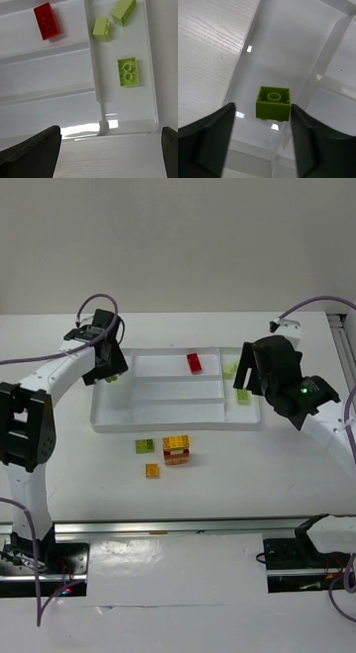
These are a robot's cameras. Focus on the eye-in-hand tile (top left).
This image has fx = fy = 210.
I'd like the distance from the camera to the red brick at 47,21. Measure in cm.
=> approx. 38.1 cm
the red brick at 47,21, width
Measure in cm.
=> approx. 3.5 cm
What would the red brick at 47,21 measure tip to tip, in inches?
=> approx. 2.6 in
